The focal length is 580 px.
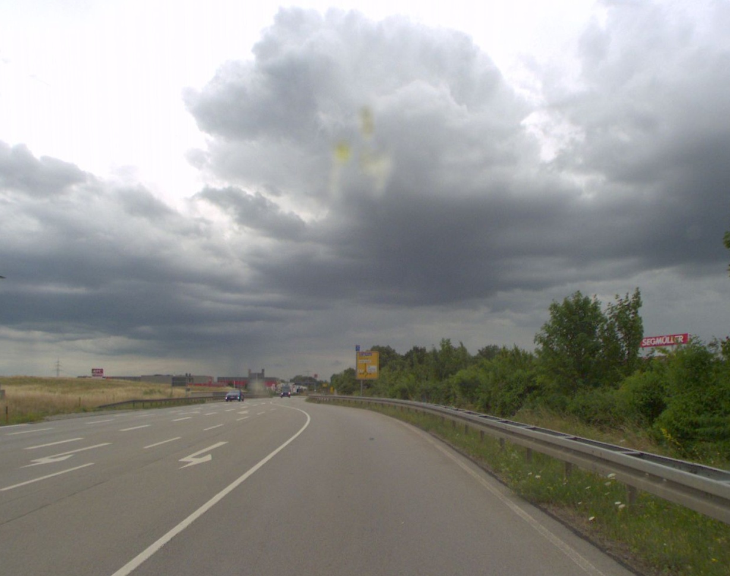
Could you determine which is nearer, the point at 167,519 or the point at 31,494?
the point at 167,519

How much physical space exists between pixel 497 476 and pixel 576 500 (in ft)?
9.06

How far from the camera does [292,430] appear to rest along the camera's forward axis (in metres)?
19.1

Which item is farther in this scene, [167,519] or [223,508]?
[223,508]

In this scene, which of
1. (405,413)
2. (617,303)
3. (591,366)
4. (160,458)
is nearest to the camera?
(160,458)

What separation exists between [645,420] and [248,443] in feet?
33.9

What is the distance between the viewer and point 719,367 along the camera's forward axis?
45.4 feet

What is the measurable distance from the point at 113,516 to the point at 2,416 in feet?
96.3

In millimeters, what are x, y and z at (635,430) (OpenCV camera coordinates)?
(6328, 3345, 13334)

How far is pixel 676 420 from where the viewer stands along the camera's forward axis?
12.2 m

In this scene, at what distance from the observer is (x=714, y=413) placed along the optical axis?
38.0 ft

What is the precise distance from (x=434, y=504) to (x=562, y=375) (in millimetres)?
15443

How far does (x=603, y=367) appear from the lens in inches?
779

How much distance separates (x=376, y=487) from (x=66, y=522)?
4.12 meters

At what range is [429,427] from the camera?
722 inches

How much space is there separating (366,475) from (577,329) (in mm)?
15361

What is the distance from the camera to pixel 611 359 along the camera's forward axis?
19.8m

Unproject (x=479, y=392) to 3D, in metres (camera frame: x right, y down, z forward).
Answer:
(6.54, 6.01, 32.86)

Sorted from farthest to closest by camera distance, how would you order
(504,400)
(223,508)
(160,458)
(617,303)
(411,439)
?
1. (504,400)
2. (617,303)
3. (411,439)
4. (160,458)
5. (223,508)

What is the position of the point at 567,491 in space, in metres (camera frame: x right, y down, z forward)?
(2.44, 2.43, 6.72)

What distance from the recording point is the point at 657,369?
14731 mm

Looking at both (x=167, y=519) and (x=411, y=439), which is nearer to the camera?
(x=167, y=519)

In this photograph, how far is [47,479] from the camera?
372 inches
